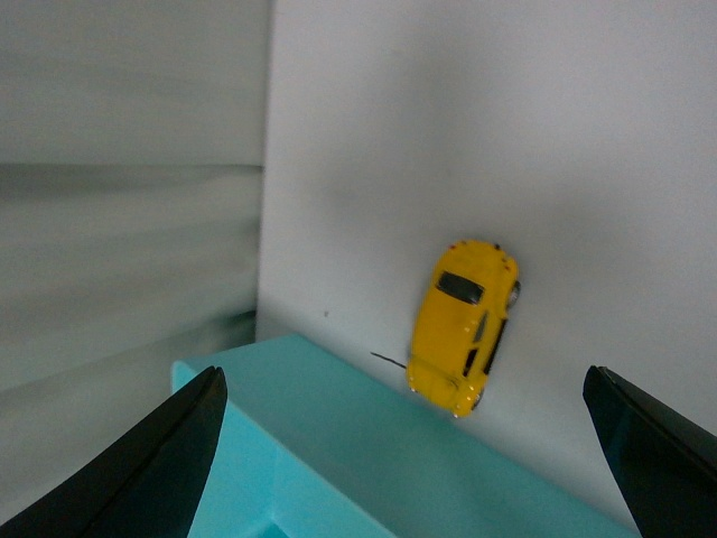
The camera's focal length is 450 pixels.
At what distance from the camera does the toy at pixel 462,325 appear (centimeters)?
The toy at pixel 462,325 sits about 23.7 cm away.
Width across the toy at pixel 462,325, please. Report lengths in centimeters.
I'd put it at 4.9 cm.
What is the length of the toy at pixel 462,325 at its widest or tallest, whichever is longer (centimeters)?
It's 10.3 cm long.
